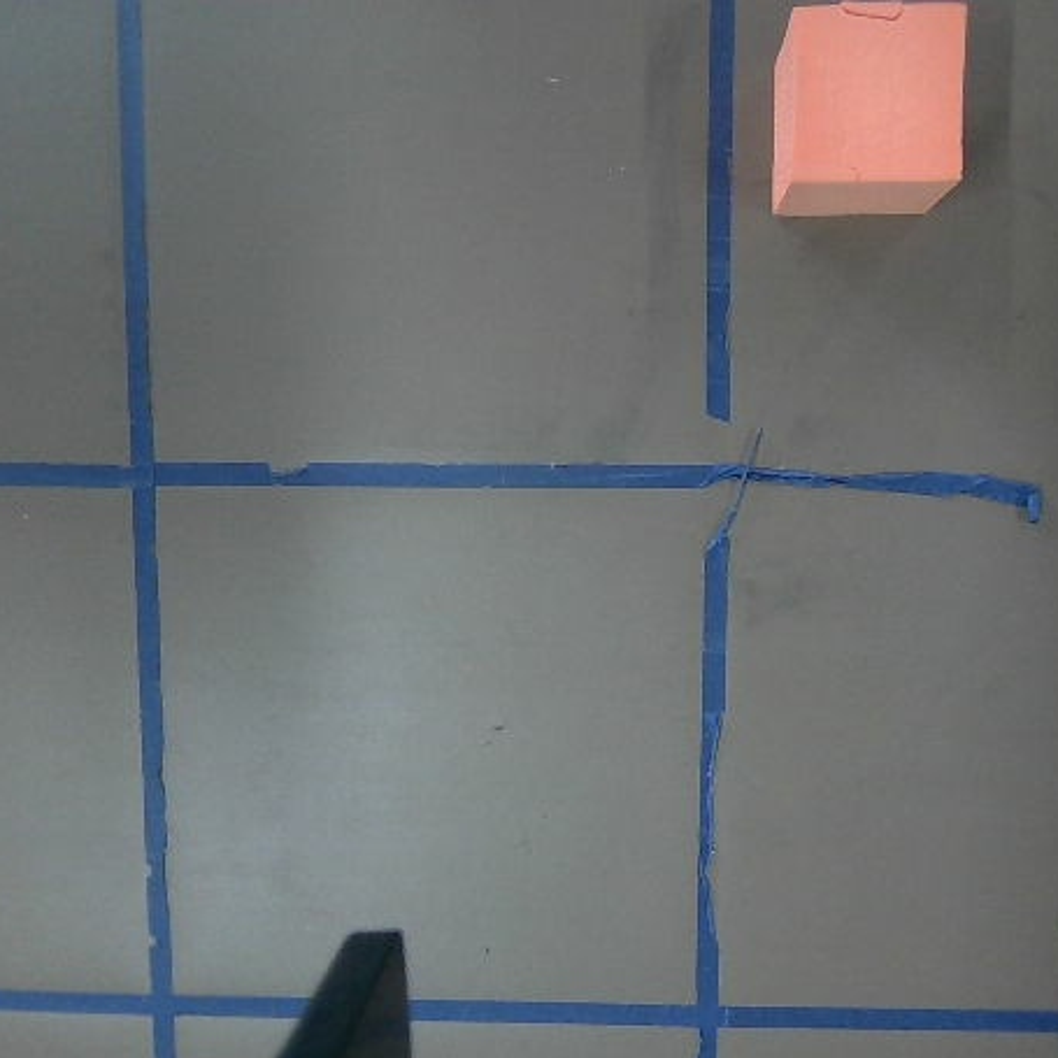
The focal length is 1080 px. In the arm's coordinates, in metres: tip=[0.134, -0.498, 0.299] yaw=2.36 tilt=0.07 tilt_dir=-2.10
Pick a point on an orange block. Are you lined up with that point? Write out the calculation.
Orange block: pixel (868, 75)
Spot straight below the gripper: (696, 669)
Offset right in the picture ≈ 0.062 m
Offset up in the picture ≈ 0.217 m
Picture right, in the arm's axes = (cos(yaw), sin(yaw)) = (cos(2.36), sin(2.36)) = (-0.710, 0.704)
Picture up, in the arm's axes = (-sin(yaw), cos(yaw)) = (-0.704, -0.710)
Move = offset right * picture right + offset up * picture up = 0.062 * (-0.710, 0.704) + 0.217 * (-0.704, -0.710) = (-0.197, -0.110) m
Target = tip + move = (0.134, -0.498) + (-0.197, -0.110) = (-0.063, -0.608) m
Length of the move = sqrt((-0.197)^2 + (-0.110)^2) = 0.226 m
Lined up (within 0.02 m)? 0.226 >= 0.02, so no
